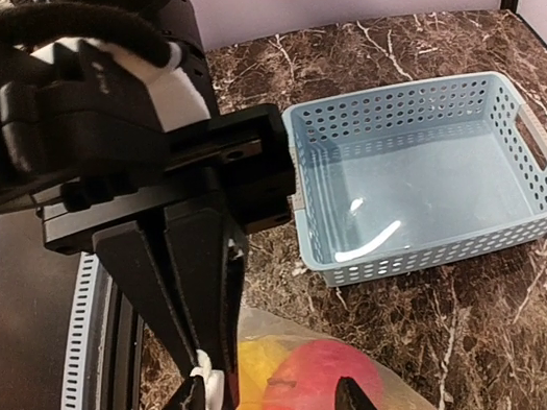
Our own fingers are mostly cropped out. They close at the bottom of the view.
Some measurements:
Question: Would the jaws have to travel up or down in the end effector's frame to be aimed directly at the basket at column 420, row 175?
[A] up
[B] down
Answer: B

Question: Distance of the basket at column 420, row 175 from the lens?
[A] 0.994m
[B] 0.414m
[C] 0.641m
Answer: B

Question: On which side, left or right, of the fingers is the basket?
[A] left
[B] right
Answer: B

